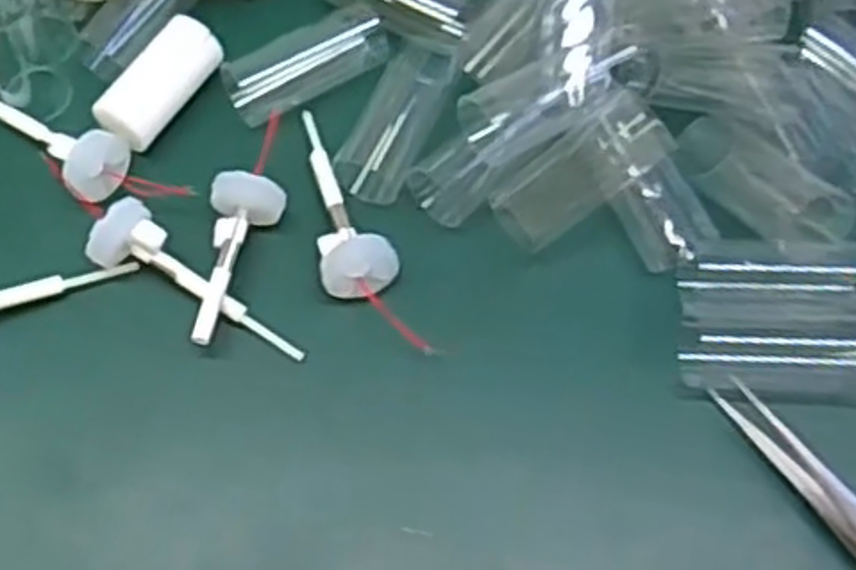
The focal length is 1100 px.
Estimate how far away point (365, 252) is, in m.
0.305
